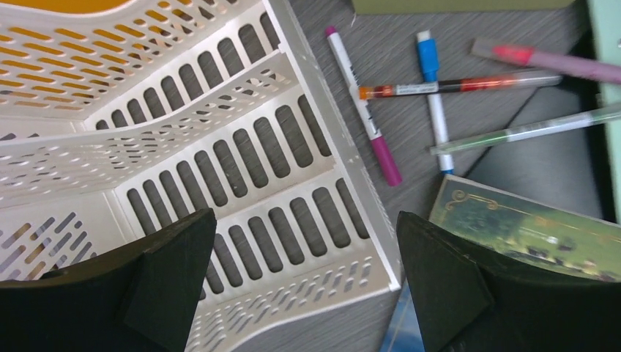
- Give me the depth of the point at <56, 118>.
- It's roughly 31.1 centimeters from the lens.
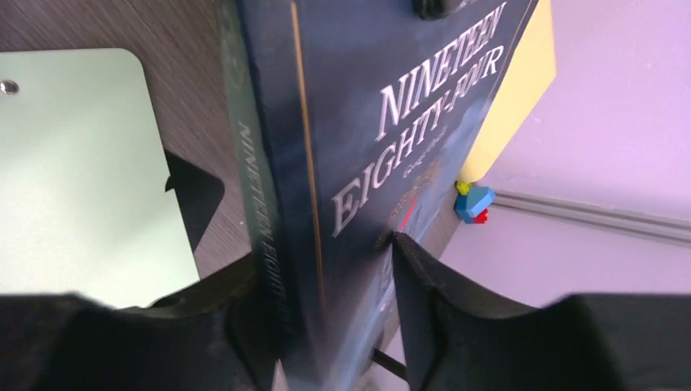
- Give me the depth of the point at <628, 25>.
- It's roughly 40.7 centimeters from the lens.
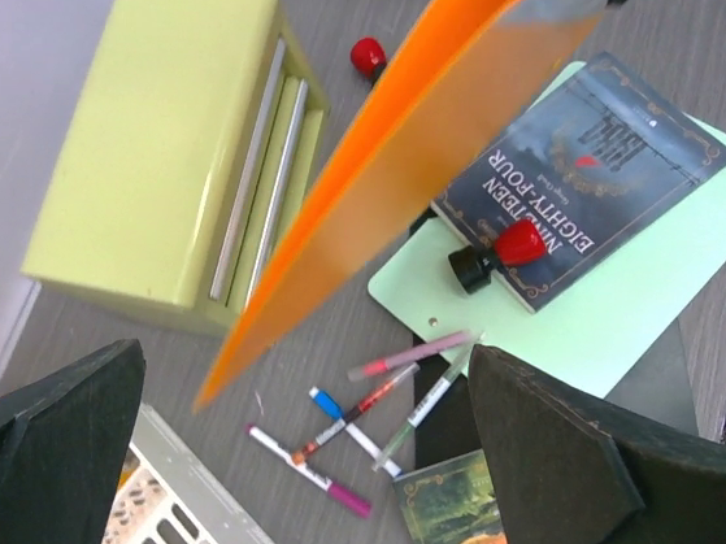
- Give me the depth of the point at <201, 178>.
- It's roughly 41.9 centimeters from the lens.
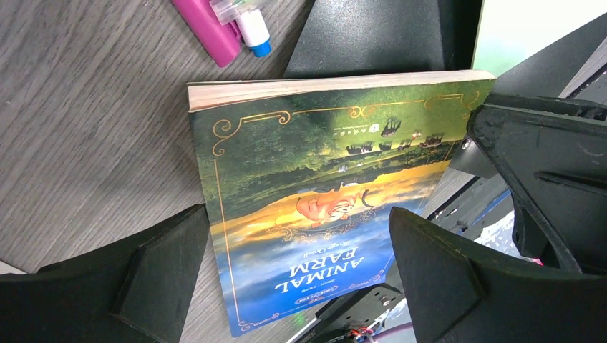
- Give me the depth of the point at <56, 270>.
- It's roughly 7.0 centimeters from the lens.
